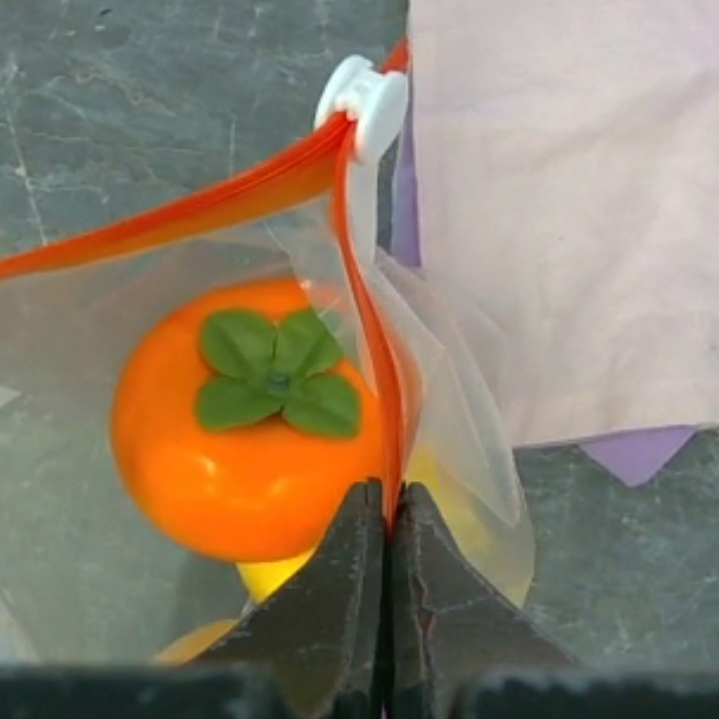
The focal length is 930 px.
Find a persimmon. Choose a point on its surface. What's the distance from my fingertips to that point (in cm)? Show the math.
Where the fingertips would meet: pixel (389, 494), depth ≈ 14.9 cm
Persimmon: pixel (245, 423), depth ≈ 24.2 cm
Forward = object depth - fingertip depth = 24.2 - 14.9 = 9.3 cm
Right of the fingertips ≈ -3.8 cm
Down from the fingertips ≈ -0.8 cm
Straight-line distance = sqrt(forward^2 + right^2 + down^2) = sqrt(9.3^2 + (-3.8)^2 + (-0.8)^2) = 10.1 cm
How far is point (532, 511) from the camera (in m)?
0.37
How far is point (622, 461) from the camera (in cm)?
36.7
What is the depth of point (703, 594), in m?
0.37
